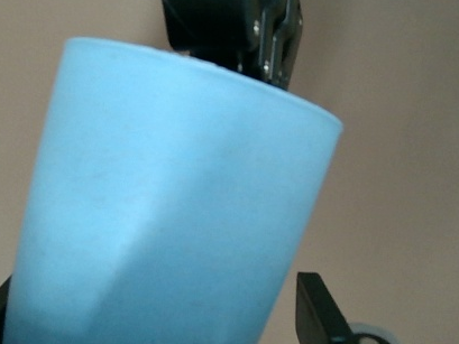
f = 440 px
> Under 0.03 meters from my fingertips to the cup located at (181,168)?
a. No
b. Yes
a
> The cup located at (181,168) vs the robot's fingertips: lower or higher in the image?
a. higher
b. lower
a
